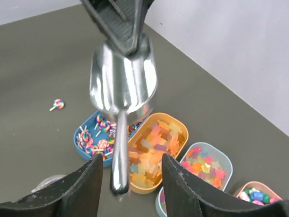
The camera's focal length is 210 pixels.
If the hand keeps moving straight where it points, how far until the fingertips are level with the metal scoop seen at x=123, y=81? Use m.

Still 0.072 m.

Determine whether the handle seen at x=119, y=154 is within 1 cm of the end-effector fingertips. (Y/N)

N

